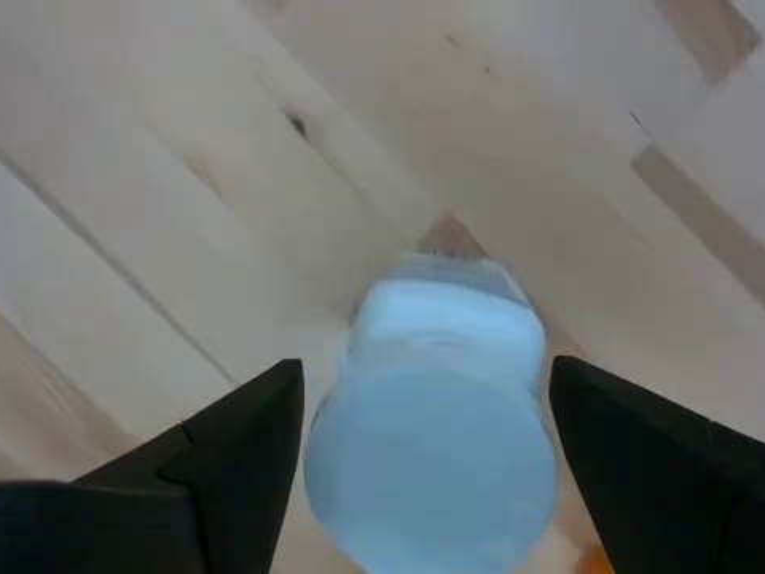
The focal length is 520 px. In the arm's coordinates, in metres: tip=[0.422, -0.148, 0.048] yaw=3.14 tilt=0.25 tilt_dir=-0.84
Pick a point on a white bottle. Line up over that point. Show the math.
White bottle: at (429, 463)
Spot straight below the gripper: (427, 382)
Gap right in the image ≈ 0.004 m
Gap up in the image ≈ 0.000 m
Image right, in the arm's axes = (cos(yaw), sin(yaw)) = (cos(3.14), sin(3.14)) = (-1.000, 0.002)
Image up, in the arm's axes = (-sin(yaw), cos(yaw)) = (-0.002, -1.000)
Move = gap right × image right + gap up × image up = 0.004 × (-1.000, 0.002) + 0.000 × (-0.002, -1.000) = (-0.004, 0.000) m
New position = tip + move = (0.422, -0.148) + (-0.004, 0.000) = (0.418, -0.148) m
Distance to move = √((-0.004)² + 0.000²) = 0.004 m
Already lined up (within 0.02 m)? 0.004 < 0.02, so yes
